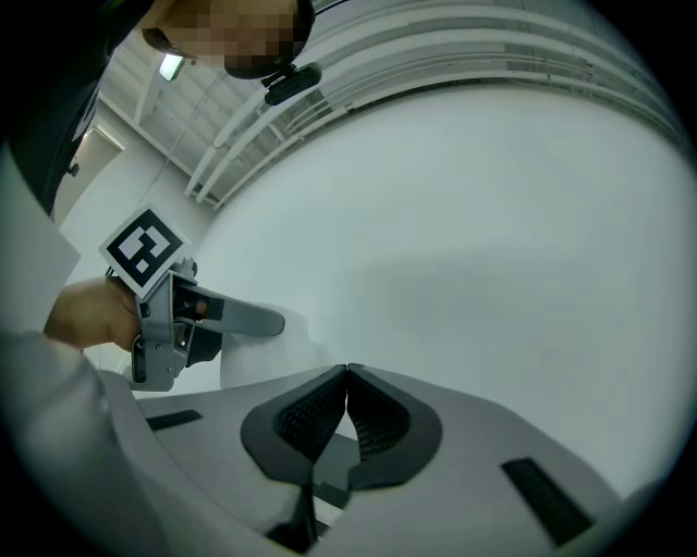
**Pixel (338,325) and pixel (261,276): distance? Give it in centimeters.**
27.7 cm or so.

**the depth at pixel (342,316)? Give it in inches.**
It's about 9.1 in away.

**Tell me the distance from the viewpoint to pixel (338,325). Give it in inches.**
It's roughly 9.0 in from the lens.

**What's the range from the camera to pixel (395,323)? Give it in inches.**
It's roughly 7.5 in from the lens.

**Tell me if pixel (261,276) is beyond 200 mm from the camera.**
Yes.

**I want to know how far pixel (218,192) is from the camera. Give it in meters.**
Its depth is about 1.707 m.

